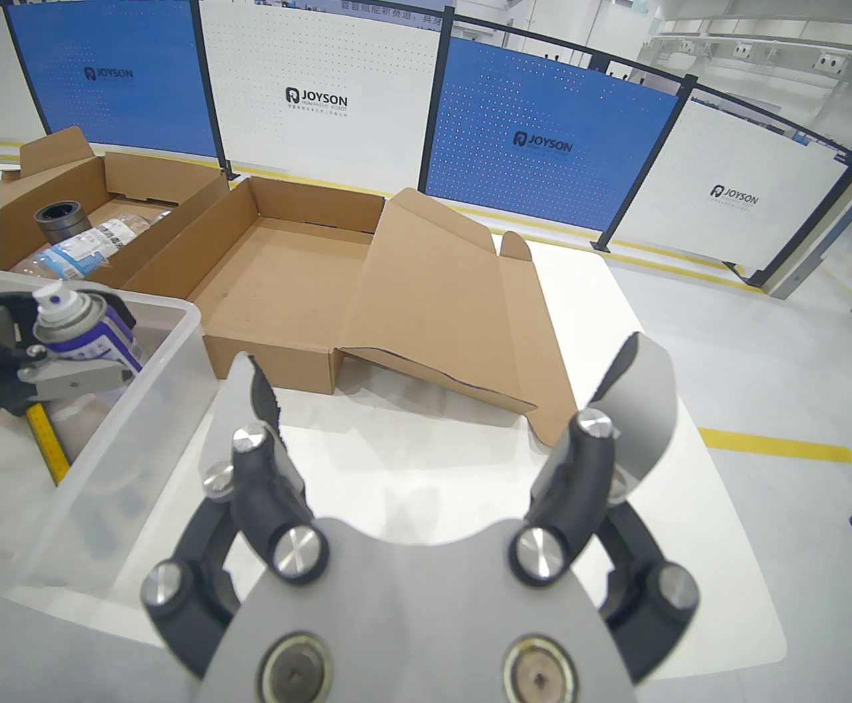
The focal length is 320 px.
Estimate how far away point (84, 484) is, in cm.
15.9
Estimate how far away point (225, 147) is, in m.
2.290
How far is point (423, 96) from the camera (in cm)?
198.2
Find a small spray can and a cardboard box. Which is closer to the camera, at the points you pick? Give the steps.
Small spray can: pixel (78, 325), depth ≈ 18.2 cm
Cardboard box: pixel (285, 271), depth ≈ 43.4 cm
Depths: 18.2 < 43.4
Closer to the camera: small spray can
